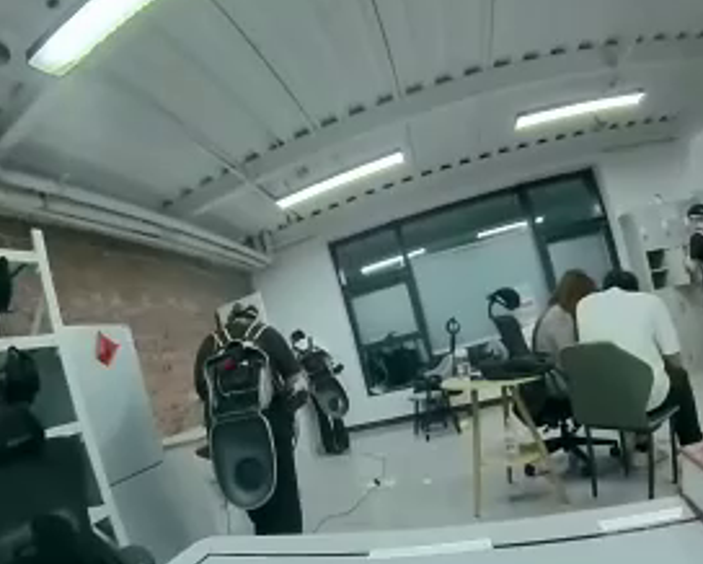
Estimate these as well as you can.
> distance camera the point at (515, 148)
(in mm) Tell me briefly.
The distance between the lens and the point at (515, 148) is 4973 millimetres.
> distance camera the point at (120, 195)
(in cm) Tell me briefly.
Relative to the camera, the point at (120, 195) sits at a depth of 326.7 centimetres.
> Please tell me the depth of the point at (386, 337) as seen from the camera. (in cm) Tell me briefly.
Measured from the camera, the point at (386, 337) is 491.2 centimetres away.
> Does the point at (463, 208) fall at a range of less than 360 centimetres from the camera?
no
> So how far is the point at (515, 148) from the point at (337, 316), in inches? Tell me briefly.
From the point at (515, 148) to the point at (337, 316) it is 118.8 inches.
